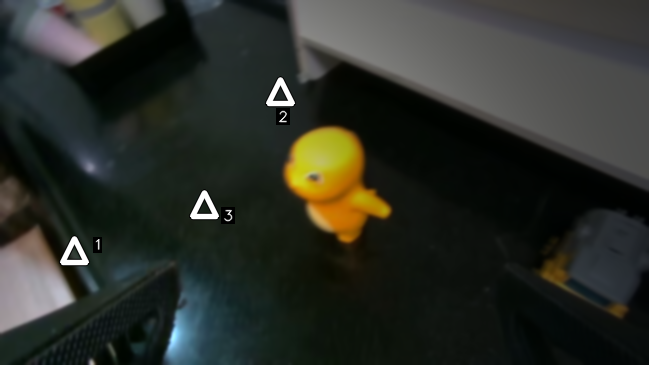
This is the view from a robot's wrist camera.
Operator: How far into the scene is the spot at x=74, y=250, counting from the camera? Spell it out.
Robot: three hundred ninety-five millimetres
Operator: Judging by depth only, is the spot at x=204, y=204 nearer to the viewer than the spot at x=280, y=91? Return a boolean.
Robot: true
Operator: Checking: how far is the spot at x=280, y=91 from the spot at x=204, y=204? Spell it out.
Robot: two hundred thirty-three millimetres
